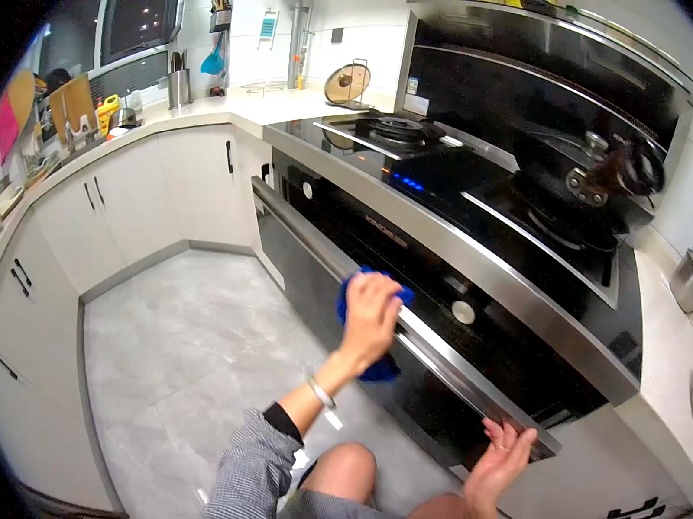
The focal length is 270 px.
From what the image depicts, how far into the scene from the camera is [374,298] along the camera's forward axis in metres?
0.382

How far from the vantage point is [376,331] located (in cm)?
37.4

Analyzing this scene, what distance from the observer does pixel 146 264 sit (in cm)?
119.0

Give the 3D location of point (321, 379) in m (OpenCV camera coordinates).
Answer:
(-0.039, 0.175, 0.363)

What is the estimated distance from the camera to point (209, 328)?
103.6cm

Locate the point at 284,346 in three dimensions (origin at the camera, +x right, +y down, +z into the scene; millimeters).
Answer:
(-256, 350, 1028)

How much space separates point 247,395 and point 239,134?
3.304ft

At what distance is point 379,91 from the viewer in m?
0.987

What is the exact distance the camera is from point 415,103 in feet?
2.546

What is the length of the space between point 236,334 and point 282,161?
2.370ft

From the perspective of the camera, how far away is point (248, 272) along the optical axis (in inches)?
50.87

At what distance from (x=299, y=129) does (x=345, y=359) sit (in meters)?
1.496

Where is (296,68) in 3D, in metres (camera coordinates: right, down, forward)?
(-0.309, -1.095, 1.225)

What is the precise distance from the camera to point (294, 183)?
752 millimetres

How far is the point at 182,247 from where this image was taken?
1.389 metres
